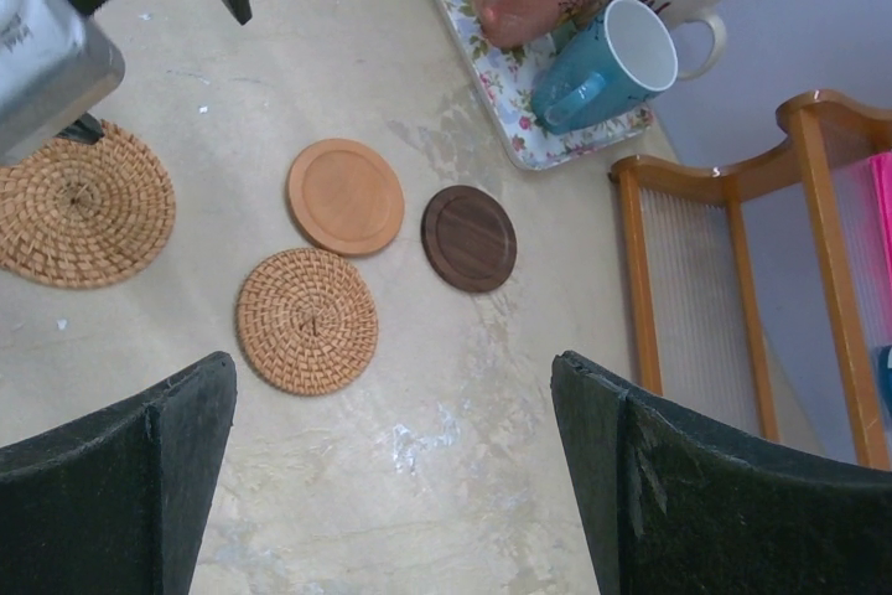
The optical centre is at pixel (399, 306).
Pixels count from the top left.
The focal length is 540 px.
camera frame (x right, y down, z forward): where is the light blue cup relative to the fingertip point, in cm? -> (16.5, -19.6, 25.8)
